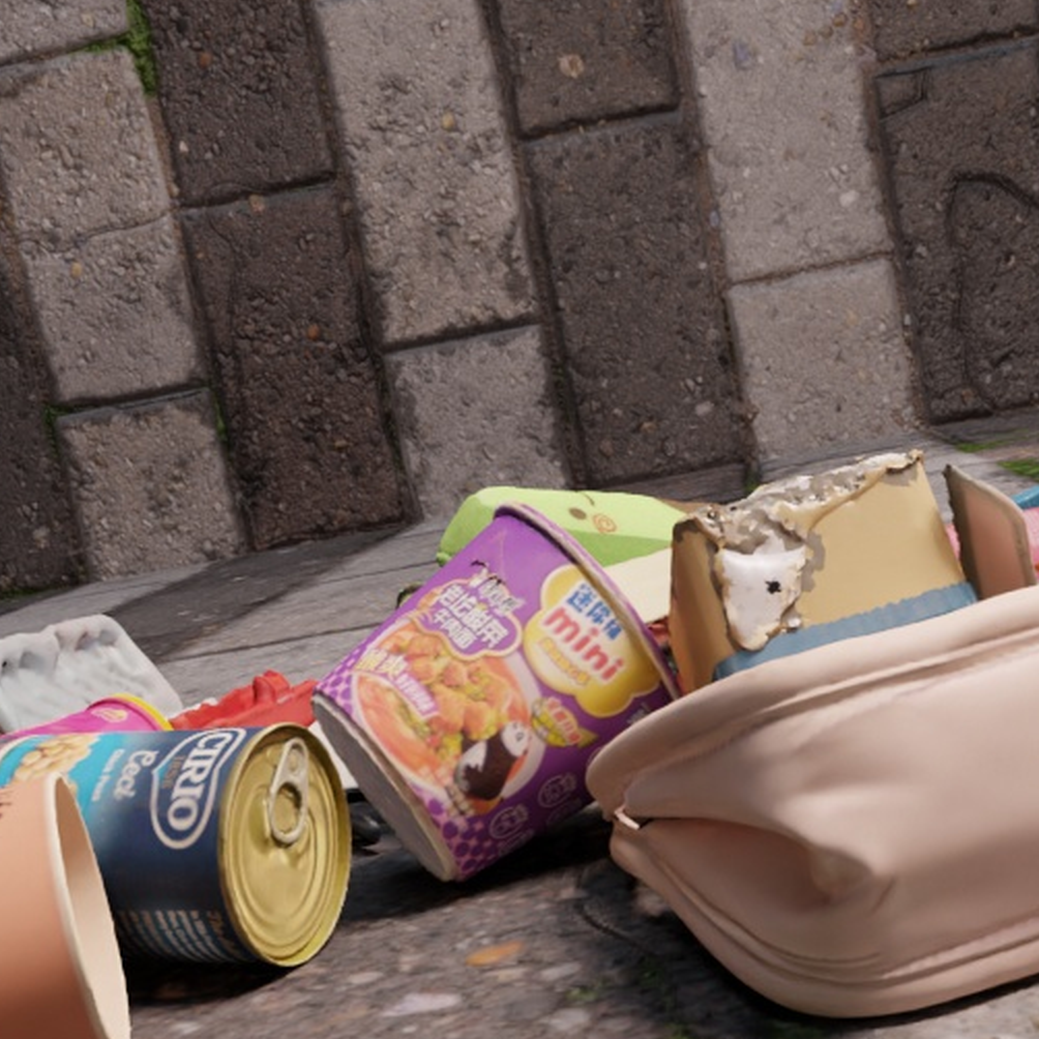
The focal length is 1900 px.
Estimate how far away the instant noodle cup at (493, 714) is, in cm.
65.8
